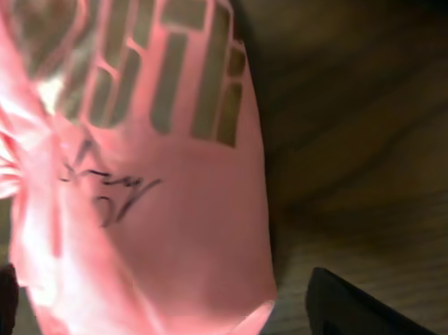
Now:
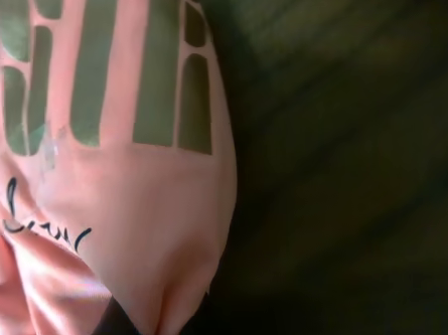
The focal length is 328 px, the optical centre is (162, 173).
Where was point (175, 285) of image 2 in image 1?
moved
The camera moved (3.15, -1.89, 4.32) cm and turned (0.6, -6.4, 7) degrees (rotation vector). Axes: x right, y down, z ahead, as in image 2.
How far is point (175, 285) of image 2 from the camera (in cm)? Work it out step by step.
In image 1: it moved, so can't triangulate
Estimated depth ≈ 7.3 cm
